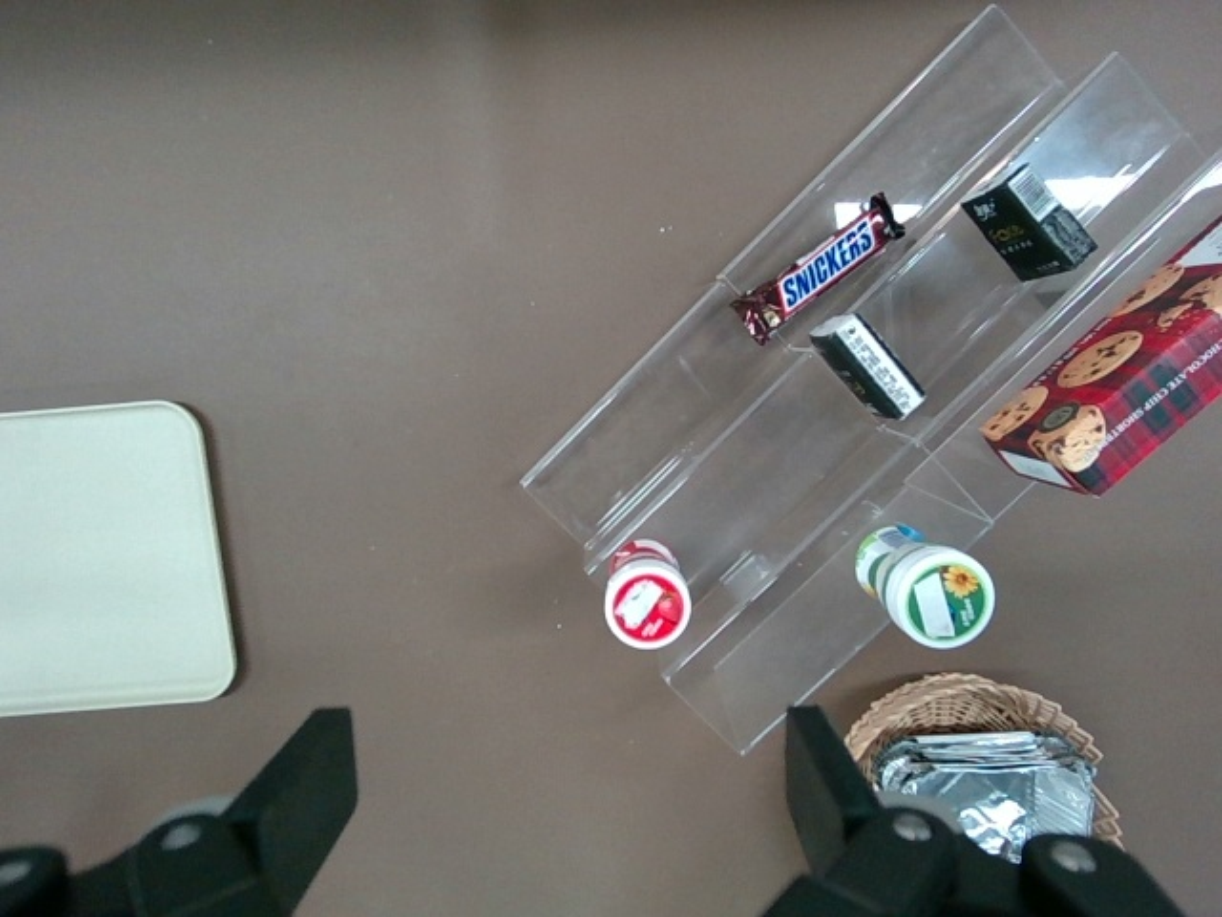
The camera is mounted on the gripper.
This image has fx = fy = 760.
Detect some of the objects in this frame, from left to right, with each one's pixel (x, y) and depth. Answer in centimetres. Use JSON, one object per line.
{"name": "white cup with red lid", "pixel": [648, 598], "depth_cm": 43.2}
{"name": "chocolate candy bar", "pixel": [768, 306], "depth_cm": 52.6}
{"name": "wicker basket", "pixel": [936, 703], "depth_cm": 62.6}
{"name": "white cup with green lid", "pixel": [940, 597], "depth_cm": 38.1}
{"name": "small black box", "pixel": [1037, 237], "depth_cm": 45.7}

